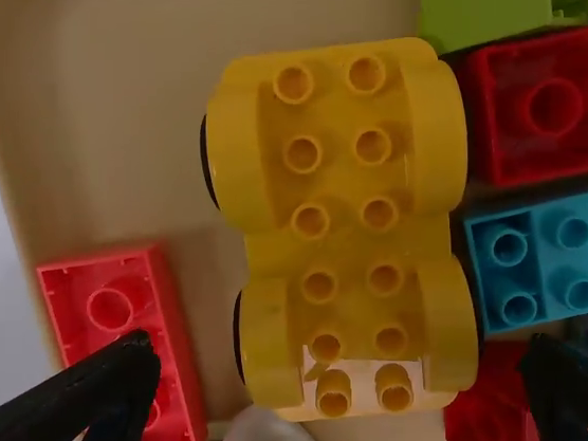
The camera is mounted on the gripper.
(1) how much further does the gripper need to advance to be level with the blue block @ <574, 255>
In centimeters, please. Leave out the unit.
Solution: 1.9
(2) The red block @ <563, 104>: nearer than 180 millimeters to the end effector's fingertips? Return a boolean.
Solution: True
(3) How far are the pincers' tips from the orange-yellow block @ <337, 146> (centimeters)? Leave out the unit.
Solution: 4.8
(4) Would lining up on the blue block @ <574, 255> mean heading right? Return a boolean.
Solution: True
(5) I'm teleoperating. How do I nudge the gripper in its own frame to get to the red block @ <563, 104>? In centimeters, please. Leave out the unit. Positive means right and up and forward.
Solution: [5.3, 5.2, 2.8]
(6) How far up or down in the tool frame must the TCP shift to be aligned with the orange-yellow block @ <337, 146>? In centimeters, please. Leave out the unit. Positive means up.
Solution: 4.3
